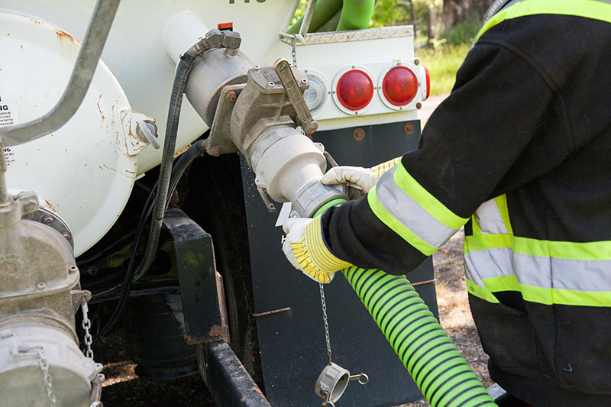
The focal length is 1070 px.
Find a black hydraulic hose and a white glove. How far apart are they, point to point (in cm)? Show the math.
Black hydraulic hose: pixel (160, 188), depth ≈ 268.7 cm
White glove: pixel (357, 175), depth ≈ 240.1 cm
Gap in the image plane ≈ 48.1 cm
Depth gap = 268.7 - 240.1 = 28.6 cm
Distance = √(gap in the image plane² + depth gap²) = √(48.1² + 28.6²) = 56.0 cm
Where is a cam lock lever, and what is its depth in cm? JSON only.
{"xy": [295, 95], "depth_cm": 245.3}
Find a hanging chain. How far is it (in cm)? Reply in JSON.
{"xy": [325, 319], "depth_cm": 255.1}
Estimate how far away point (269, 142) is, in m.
2.443
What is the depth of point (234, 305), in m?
3.332
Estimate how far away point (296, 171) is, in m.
2.419
